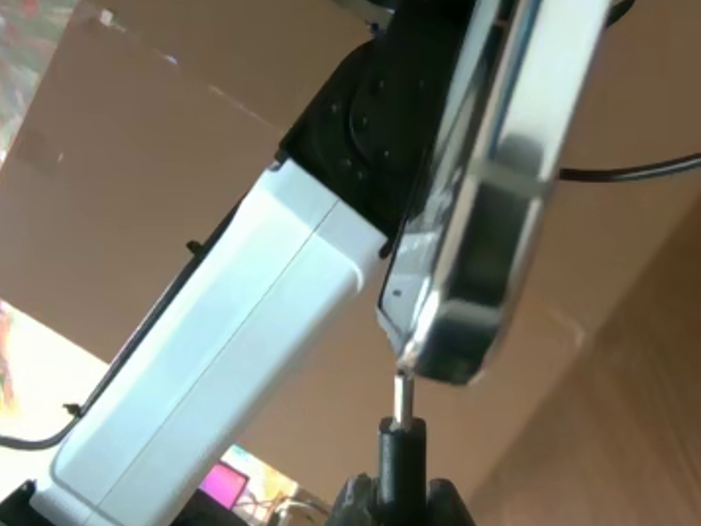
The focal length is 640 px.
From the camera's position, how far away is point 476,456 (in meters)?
0.851

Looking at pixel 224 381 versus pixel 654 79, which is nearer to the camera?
pixel 224 381

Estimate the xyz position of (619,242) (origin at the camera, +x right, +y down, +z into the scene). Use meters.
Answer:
(0.329, -0.025, 0.752)

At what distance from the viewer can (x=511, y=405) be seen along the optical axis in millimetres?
826

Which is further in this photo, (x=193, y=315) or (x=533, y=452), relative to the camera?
(x=533, y=452)

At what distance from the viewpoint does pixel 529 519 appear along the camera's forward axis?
2.193 ft

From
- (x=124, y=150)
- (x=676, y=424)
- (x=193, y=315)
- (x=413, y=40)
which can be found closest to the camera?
(x=413, y=40)

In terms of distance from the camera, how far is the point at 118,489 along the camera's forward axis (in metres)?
0.270

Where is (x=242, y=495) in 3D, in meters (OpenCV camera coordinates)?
(-0.362, 0.793, 2.198)

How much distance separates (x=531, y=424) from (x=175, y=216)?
526 millimetres

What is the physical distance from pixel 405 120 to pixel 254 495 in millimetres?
2180

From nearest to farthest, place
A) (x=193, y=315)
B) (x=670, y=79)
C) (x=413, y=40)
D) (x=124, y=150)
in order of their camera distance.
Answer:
(x=413, y=40)
(x=193, y=315)
(x=670, y=79)
(x=124, y=150)

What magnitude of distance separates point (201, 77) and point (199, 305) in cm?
60.3

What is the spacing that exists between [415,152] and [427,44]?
0.120 ft

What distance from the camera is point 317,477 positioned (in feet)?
2.866

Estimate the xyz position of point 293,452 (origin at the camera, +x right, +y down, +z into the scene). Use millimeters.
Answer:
(-75, 257, 871)

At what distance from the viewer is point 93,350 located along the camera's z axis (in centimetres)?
86.5

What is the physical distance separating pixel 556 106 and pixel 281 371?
0.221 metres

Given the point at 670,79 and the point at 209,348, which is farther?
the point at 670,79

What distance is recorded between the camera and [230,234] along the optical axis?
248 mm

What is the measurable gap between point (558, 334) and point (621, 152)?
238 millimetres

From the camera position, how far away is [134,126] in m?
0.814

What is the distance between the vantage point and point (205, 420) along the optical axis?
0.863ft
